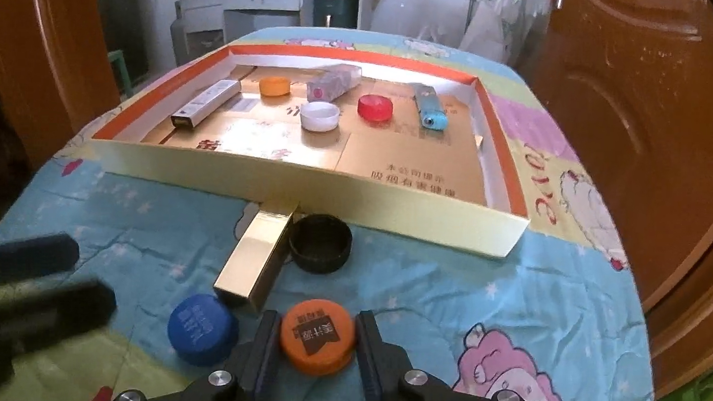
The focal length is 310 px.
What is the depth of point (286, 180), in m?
0.154
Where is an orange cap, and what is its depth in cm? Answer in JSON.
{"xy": [316, 331], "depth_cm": 11.3}
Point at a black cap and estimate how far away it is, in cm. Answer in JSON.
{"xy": [319, 239], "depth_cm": 15.0}
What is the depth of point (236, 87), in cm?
26.4
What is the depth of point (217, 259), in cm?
15.0
